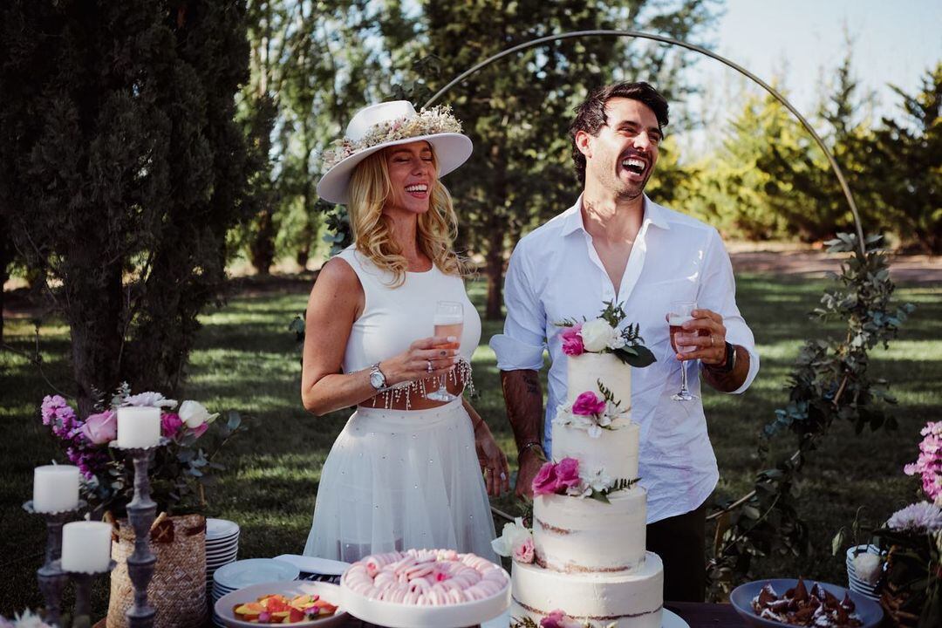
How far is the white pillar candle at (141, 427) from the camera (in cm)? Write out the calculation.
Opposite edges: (116, 427), (161, 427)
Real span ≈ 9.3 cm
Apparent span = 161 - 116 = 45 px
Focal length ≈ 940 px
Depth = focal length * real span / apparent span = 940 * 9.3 / 45 = 194.3 cm
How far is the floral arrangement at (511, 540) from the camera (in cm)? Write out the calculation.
Opposite edges: (520, 517), (520, 562)
Real span ≈ 11.5 cm
Apparent span = 562 - 517 = 45 px
Depth = focal length * real span / apparent span = 940 * 11.5 / 45 = 240.2 cm
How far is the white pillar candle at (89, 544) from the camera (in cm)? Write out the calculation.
Opposite edges: (86, 520), (86, 574)
Real span ≈ 10.3 cm
Apparent span = 574 - 520 = 54 px
Depth = focal length * real span / apparent span = 940 * 10.3 / 54 = 179.3 cm
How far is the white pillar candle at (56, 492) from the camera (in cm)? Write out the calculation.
Opposite edges: (55, 464), (55, 514)
Real span ≈ 10.0 cm
Apparent span = 514 - 464 = 50 px
Depth = focal length * real span / apparent span = 940 * 10.0 / 50 = 188.0 cm
